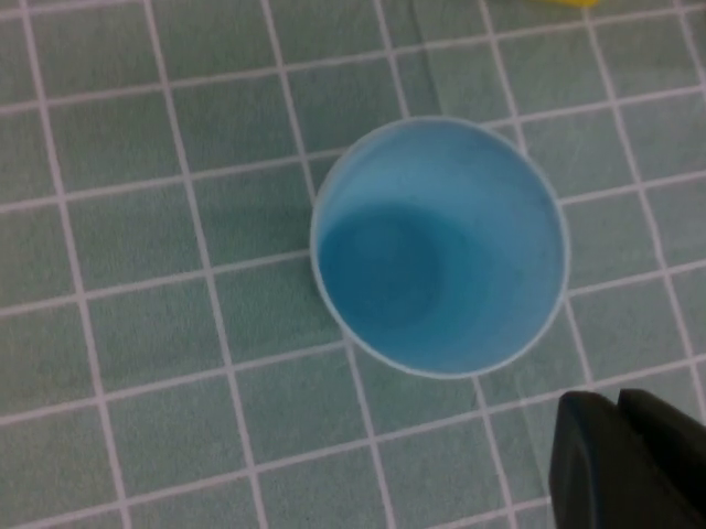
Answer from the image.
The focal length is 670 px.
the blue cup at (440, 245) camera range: 298mm
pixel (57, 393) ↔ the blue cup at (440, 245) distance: 170mm
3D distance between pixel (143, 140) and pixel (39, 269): 70mm
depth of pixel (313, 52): 315mm
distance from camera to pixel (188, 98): 301mm
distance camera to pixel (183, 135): 297mm
